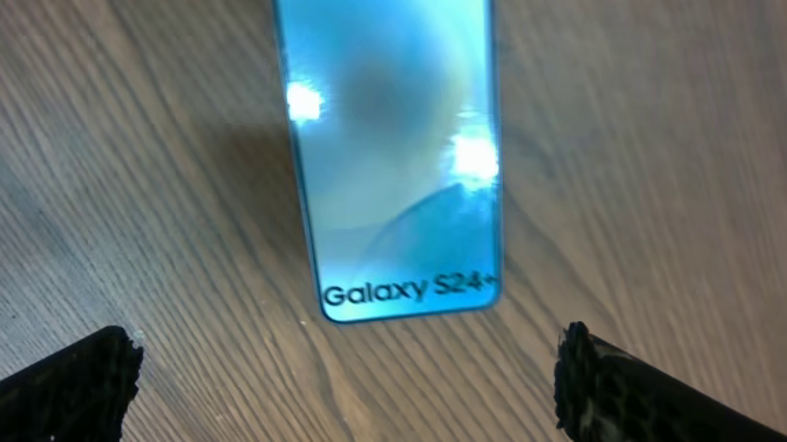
Relative to my fingers, the phone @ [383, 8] is on my right.
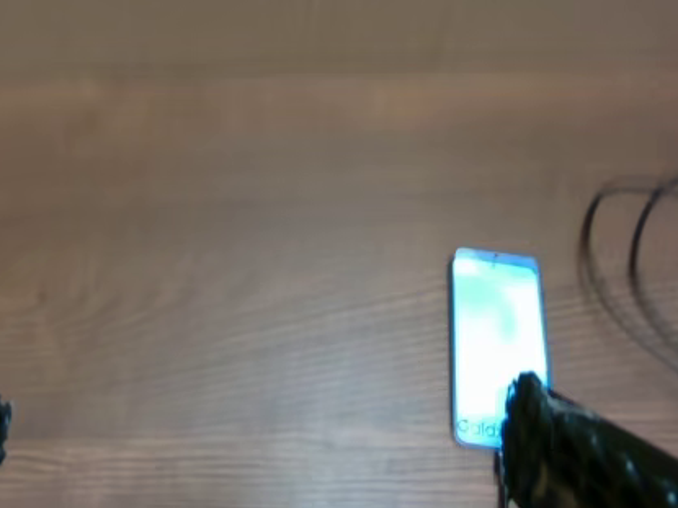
Relative to my fingers, the phone is on my right.
